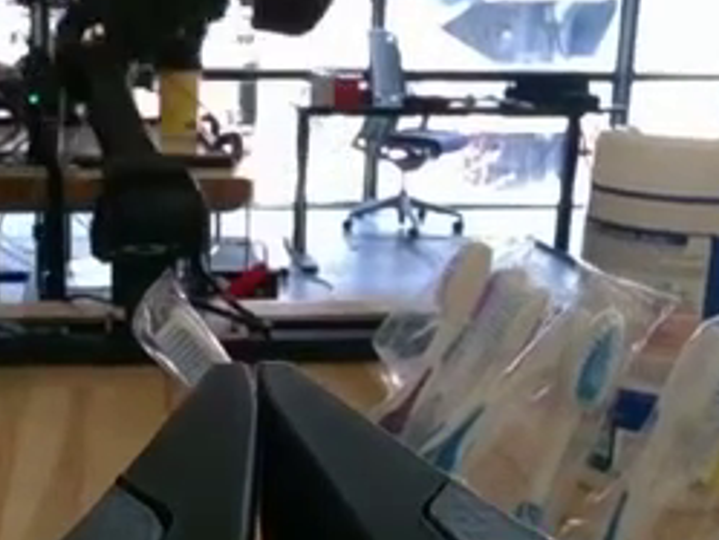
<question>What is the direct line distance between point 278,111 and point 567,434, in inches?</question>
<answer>172.1 inches</answer>
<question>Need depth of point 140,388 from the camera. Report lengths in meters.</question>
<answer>0.697 meters</answer>
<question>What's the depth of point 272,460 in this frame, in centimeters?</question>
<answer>9.2 centimeters</answer>
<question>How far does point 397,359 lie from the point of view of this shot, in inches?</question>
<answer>15.8 inches</answer>
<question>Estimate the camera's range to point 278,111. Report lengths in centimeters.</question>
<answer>457.0 centimeters</answer>
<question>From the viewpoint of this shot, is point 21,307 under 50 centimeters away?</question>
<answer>no</answer>
